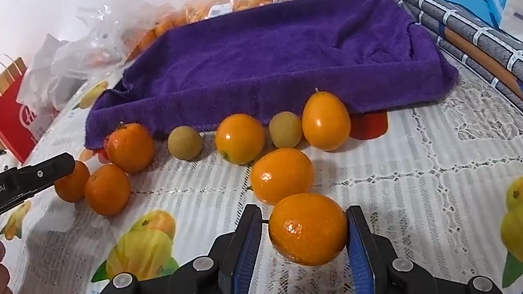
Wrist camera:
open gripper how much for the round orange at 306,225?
About 32 mm.
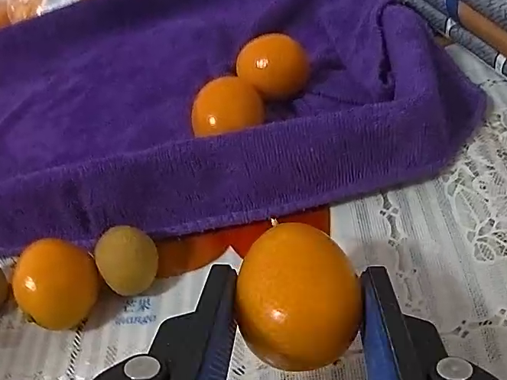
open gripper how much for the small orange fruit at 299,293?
About 30 mm.
